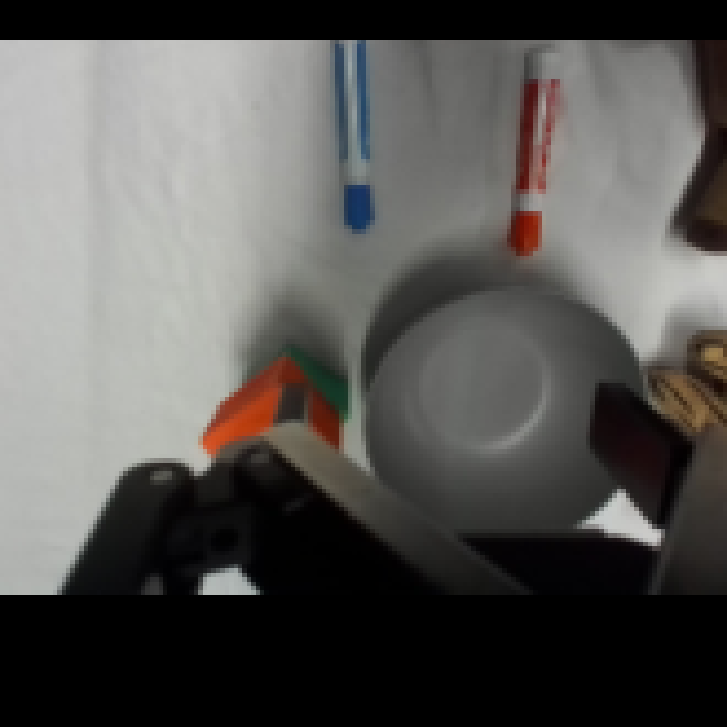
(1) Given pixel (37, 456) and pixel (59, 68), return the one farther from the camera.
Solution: Pixel (37, 456)
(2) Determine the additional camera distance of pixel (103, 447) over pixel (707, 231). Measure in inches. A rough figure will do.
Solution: 3 inches
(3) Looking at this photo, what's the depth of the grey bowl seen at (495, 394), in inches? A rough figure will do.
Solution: 15 inches
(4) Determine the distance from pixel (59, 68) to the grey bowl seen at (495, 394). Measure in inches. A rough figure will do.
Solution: 14 inches
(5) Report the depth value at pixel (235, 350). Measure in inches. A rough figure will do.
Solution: 15 inches
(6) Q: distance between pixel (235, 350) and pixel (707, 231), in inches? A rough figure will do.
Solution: 12 inches
